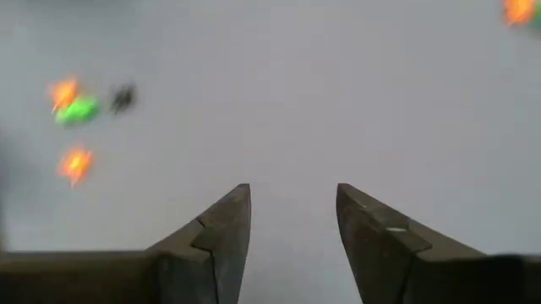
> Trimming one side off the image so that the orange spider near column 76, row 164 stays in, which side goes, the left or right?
right
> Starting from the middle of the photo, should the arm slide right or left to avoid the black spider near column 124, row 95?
right
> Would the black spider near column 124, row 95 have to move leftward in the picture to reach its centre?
no
